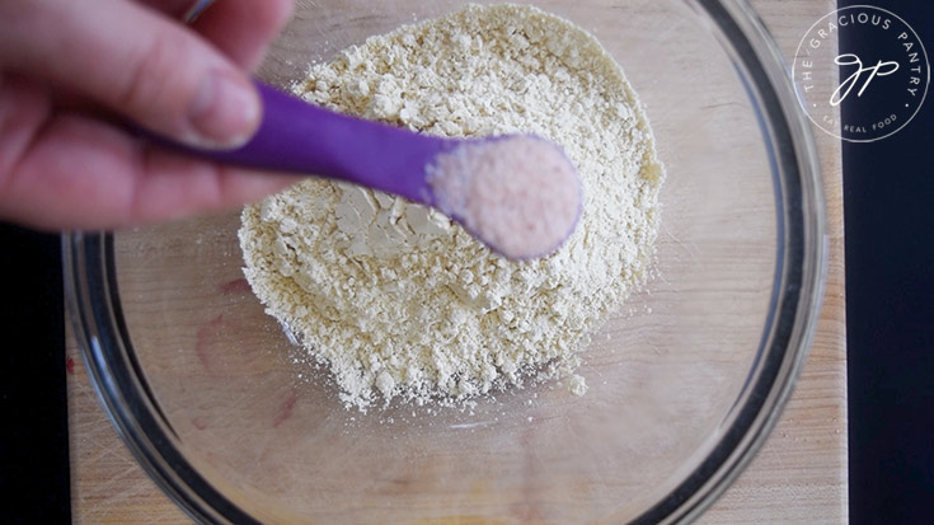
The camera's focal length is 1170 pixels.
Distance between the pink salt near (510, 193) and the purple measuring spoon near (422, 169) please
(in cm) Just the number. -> 1.8
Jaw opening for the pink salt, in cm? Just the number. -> 2.3
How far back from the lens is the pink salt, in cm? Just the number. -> 22.8
